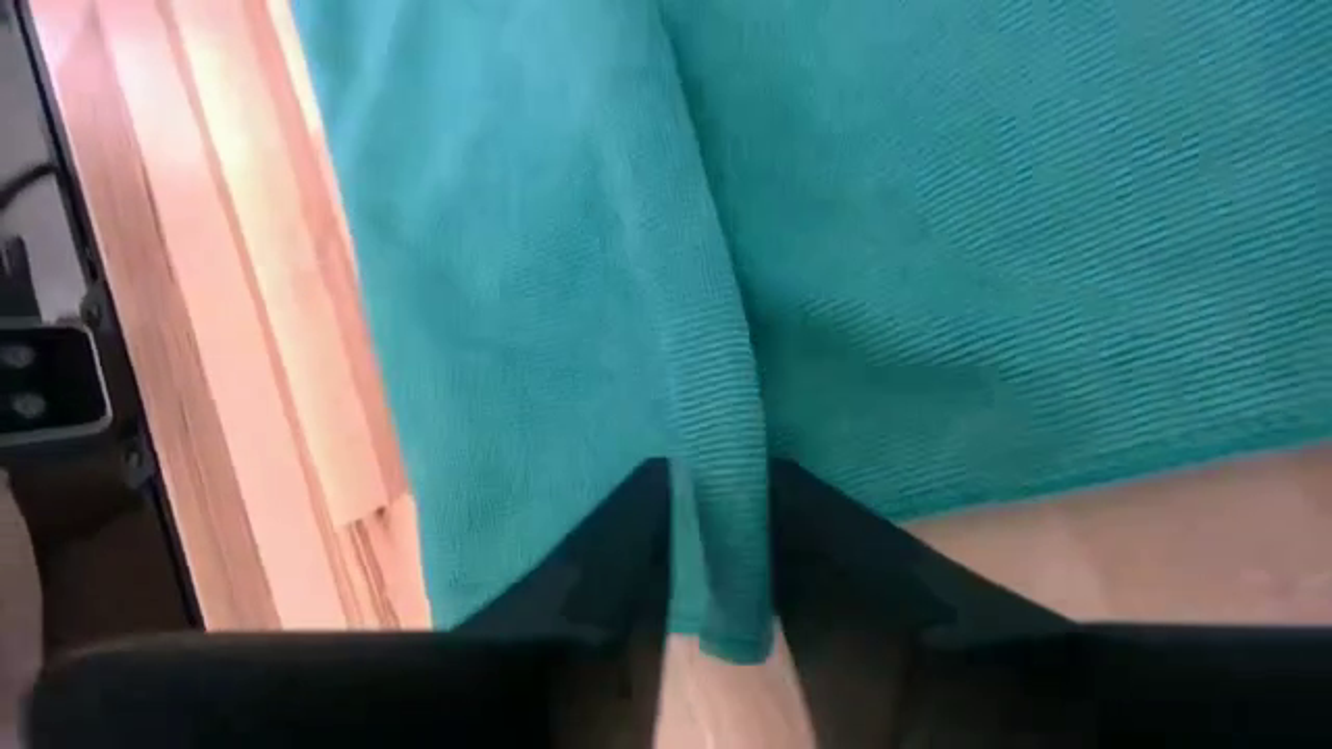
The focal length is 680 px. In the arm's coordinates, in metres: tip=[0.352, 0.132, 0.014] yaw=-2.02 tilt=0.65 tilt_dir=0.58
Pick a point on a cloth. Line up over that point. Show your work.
Cloth: pixel (900, 242)
Going straight down, the gripper lands at: (730, 492)
Error right in the image ≈ 0.023 m
Error up in the image ≈ 0.039 m
Image right, in the arm's axes = (cos(yaw), sin(yaw)) = (cos(-2.02), sin(-2.02)) = (-0.434, -0.901)
Image up, in the arm's axes = (-sin(yaw), cos(yaw)) = (0.901, -0.434)
Move = error right · image right + error up · image up = 0.023 · (-0.434, -0.901) + 0.039 · (0.901, -0.434) = (0.025, -0.038) m
Goal = tip + move = (0.352, 0.132) + (0.025, -0.038) = (0.377, 0.094) m
Length of the move = √(0.025² + (-0.038)²) = 0.045 m
Already lined up (within 0.02 m)? 0.045 ≥ 0.02, so no
